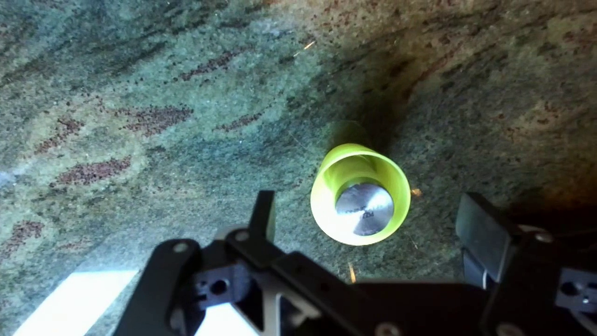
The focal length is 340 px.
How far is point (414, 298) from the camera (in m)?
0.09
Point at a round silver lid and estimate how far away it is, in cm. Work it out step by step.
Pixel: (364, 203)
Edge pixels: (336, 213), (393, 205)
Apparent size = sqrt((393 - 336)^2 + (213 - 205)^2) = 58 px
Real size: about 4.2 cm
Distance = focal length * real size / apparent size = 340 * 4.2 / 58 = 24.6 cm
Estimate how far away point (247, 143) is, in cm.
33.9
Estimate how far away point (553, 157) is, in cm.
33.6
